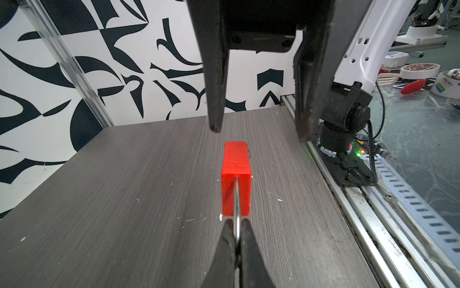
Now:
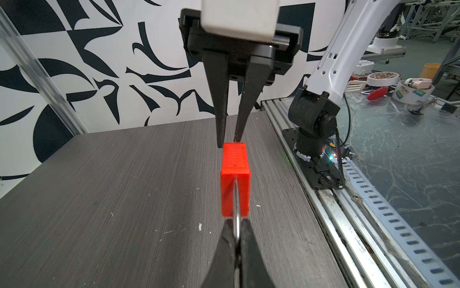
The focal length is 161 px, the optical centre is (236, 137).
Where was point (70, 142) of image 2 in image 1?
[100, 134]
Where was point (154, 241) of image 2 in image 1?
[176, 228]
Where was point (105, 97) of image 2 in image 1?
[131, 92]
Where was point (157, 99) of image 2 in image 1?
[178, 94]
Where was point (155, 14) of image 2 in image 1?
[178, 9]
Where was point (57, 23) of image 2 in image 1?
[91, 23]
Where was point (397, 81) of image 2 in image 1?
[437, 73]
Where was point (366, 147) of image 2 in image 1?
[400, 144]
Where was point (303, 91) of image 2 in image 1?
[331, 83]
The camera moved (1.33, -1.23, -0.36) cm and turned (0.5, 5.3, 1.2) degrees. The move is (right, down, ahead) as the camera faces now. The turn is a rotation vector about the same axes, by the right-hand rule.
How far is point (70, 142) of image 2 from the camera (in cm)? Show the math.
In image 1: (100, 134)
Lens distortion: small
Without the rotation = (100, 134) rotated by (-0.5, -5.3, -1.2) degrees = (72, 138)
Shift in y = 138 - 142 = -4 px, too small to triangulate
Depth ≈ 55.4 cm
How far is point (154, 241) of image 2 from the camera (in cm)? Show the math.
In image 1: (176, 228)
Lens distortion: small, but non-square pixels can throw off triangulation
Depth ≈ 28.1 cm
